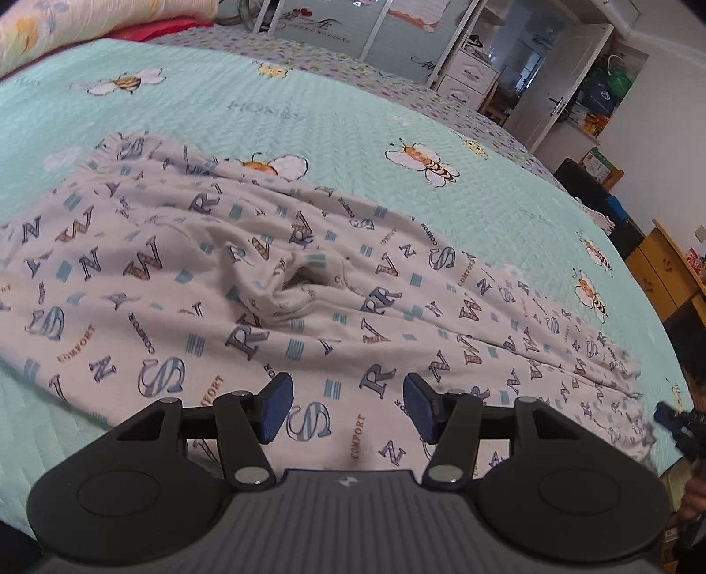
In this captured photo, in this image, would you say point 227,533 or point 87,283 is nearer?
point 227,533

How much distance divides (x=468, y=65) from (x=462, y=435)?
269.0 cm

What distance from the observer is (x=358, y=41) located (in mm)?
1788

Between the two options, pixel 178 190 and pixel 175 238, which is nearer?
pixel 175 238

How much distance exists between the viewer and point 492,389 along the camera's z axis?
0.767ft

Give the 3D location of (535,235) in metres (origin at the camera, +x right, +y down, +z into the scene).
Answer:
(0.350, -0.120, 0.535)

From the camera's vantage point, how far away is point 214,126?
1.199 ft

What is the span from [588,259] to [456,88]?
209.2cm

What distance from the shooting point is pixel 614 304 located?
20.87 inches

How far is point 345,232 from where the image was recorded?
0.297 meters

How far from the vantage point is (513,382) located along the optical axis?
246mm

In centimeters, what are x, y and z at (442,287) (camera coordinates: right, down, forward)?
(8.6, -1.1, 29.2)

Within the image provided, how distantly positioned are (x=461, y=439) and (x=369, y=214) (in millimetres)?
277

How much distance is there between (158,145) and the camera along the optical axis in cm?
26.7

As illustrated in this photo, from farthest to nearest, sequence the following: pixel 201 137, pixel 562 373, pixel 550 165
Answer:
pixel 550 165 → pixel 201 137 → pixel 562 373

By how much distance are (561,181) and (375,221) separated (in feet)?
6.372

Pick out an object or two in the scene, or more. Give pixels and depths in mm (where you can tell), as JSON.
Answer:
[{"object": "white garment", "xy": [274, 282], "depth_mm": 211}, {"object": "mint-green bedspread", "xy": [335, 115], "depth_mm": 533}, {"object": "pillow", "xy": [88, 17]}, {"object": "wooden dresser", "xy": [662, 274]}]

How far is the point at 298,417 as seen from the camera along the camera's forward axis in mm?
177
